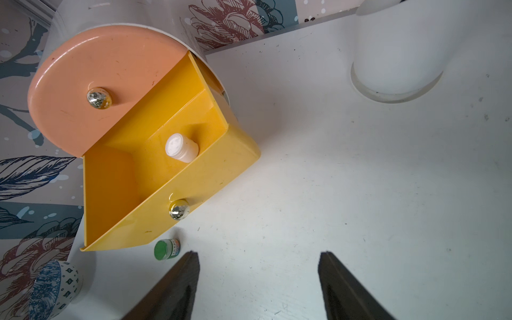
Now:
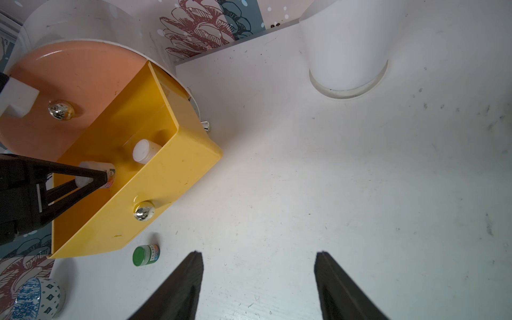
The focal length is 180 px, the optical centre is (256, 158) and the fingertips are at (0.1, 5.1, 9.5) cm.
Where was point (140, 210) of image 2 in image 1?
[175, 209]
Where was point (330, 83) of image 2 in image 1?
[376, 86]
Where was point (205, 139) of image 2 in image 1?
[248, 138]
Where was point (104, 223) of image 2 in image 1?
[138, 220]
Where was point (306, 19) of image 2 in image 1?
[364, 16]
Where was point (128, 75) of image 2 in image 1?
[168, 64]
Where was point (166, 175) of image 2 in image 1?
[206, 175]
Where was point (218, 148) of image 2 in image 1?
[258, 148]
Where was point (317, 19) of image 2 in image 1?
[379, 16]
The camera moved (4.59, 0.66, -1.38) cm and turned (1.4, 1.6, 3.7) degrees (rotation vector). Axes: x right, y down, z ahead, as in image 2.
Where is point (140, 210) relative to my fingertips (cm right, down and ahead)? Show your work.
Match in image 1: (175, 209)
Lens distortion: small
Corrected for the turn = (175, 209) rotated by (-1.4, -1.6, -3.7) degrees = (172, 220)
Parallax in x = 172 - 140 = 32 px
Pixels from centre = 172 - 256 = -84 px
Depth = (focal length * move right - pixels from centre * move ahead) / parallax = (180 * 4.59 - (-84) * (-1.38)) / 32 = (826.2 - 115.92) / 32 = 710.28 / 32 = 22.2 cm
Right of the camera: about -14.5 cm
Down from the camera: about 6.1 cm
Offset = (right, down, depth) - fingertips = (-14.5, 6.1, 22.2) - (0.1, 5.1, 9.5) = (-14.6, 1.0, 12.7) cm
Would the fingertips close on that exact spot? no
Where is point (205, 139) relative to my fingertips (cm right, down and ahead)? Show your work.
Match in image 1: (248, 138)
Lens distortion: small
Corrected for the turn = (248, 138) rotated by (-1.4, -1.6, -3.7) degrees = (242, 143)
Parallax in x = 242 - 205 = 37 px
Pixels from centre = 242 - 256 = -14 px
Depth = (focal length * move right - pixels from centre * move ahead) / parallax = (180 * 4.59 - (-14) * (-1.38)) / 37 = (826.2 - 19.32) / 37 = 806.88 / 37 = 21.8 cm
Right of the camera = (x - centre x) * depth / focal length = (205 - 256) * 21.8 / 180 = -6.2 cm
Down from the camera = (y - centre y) * depth / focal length = (139 - 158) * 21.8 / 180 = -2.3 cm
Offset = (right, down, depth) - fingertips = (-6.2, -2.3, 21.8) - (0.1, 5.1, 9.5) = (-6.3, -7.4, 12.3) cm
Would the fingertips close on that exact spot? no
